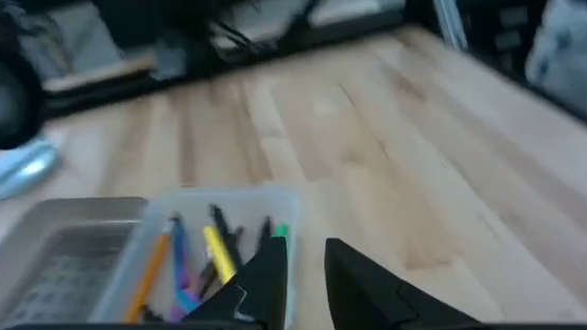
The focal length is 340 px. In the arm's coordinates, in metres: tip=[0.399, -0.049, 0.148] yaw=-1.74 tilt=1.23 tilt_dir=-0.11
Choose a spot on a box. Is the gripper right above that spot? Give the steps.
Box: at (220, 198)
Spot straight below the gripper: below the image
Error right in the image ≈ -0.093 m
Error up in the image ≈ 0.199 m
Image right, in the arm's axes = (cos(yaw), sin(yaw)) = (cos(-1.74), sin(-1.74)) = (-0.168, -0.986)
Image up, in the arm's axes = (-sin(yaw), cos(yaw)) = (0.986, -0.168)
Move = error right × image right + error up × image up = -0.093 × (-0.168, -0.986) + 0.199 × (0.986, -0.168) = (0.212, 0.058) m
Target = tip + move = (0.399, -0.049) + (0.212, 0.058) = (0.611, 0.009) m
Length of the move = √(0.212² + 0.058²) = 0.220 m
Lined up (within 0.02 m)? 0.220 ≥ 0.02, so no
